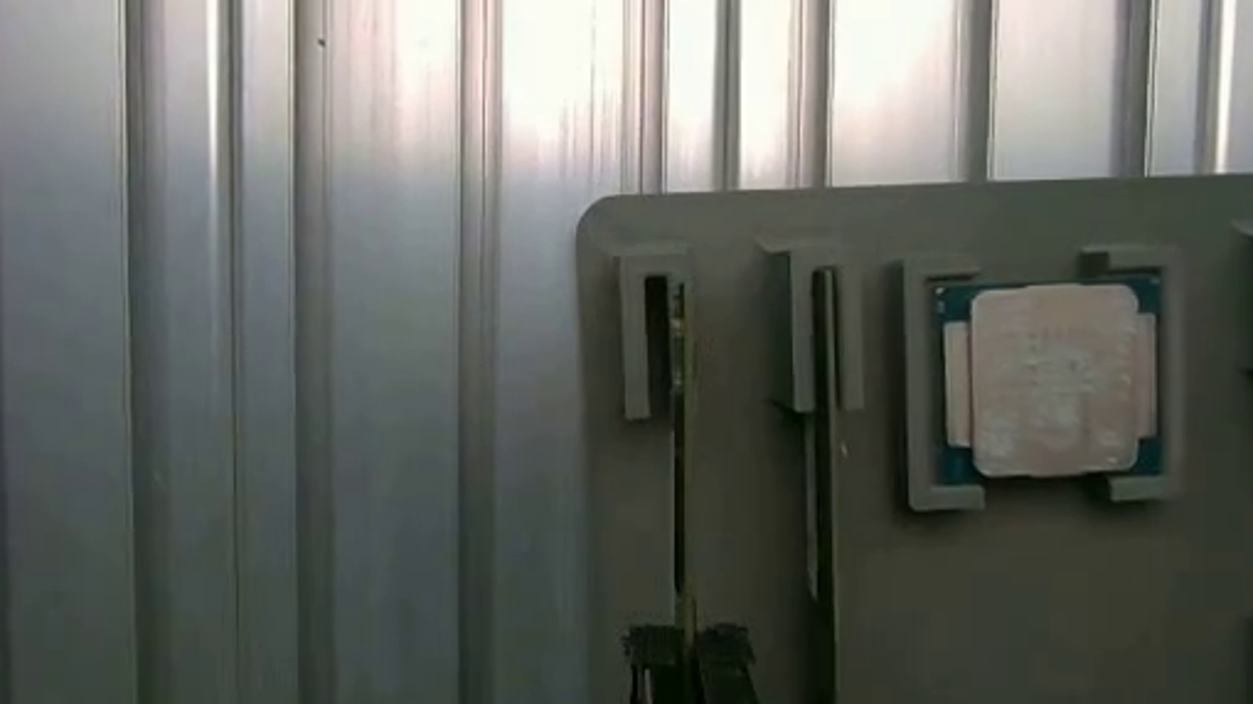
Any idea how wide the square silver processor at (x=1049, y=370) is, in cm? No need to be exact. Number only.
5
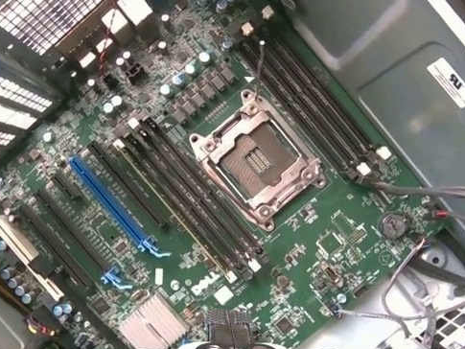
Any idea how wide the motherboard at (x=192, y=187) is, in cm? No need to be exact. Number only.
31
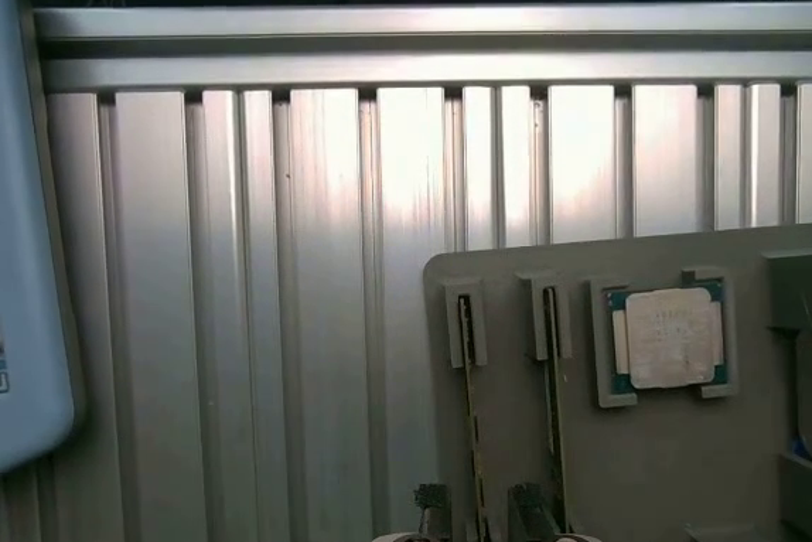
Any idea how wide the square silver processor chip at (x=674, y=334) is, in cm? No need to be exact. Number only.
4
